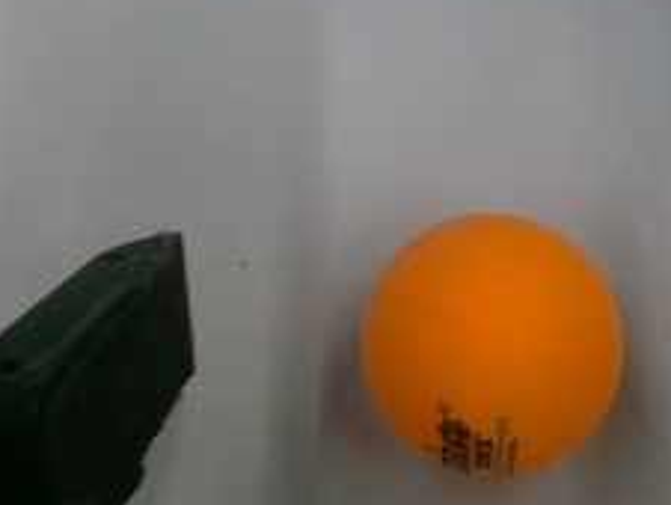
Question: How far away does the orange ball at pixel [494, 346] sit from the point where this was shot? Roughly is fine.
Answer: 9 centimetres

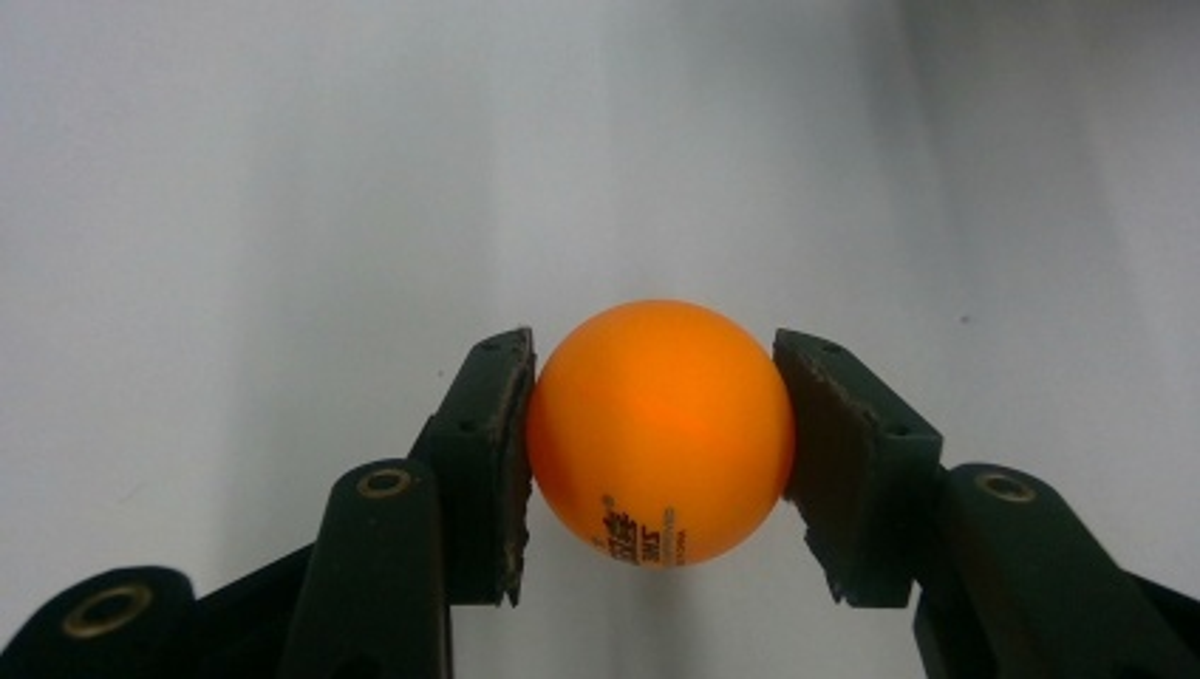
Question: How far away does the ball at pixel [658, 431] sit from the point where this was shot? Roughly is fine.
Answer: 7 centimetres

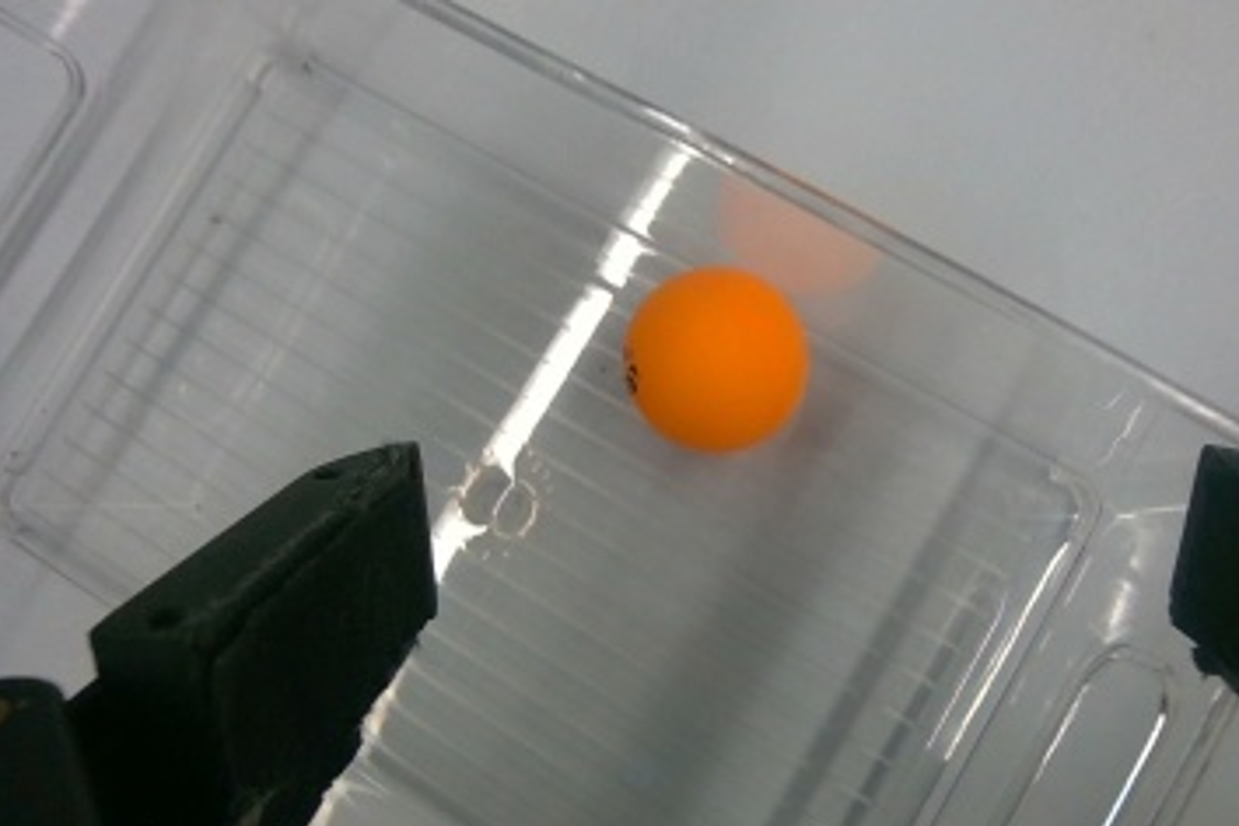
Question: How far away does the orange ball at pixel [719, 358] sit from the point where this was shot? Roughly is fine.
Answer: 15 centimetres

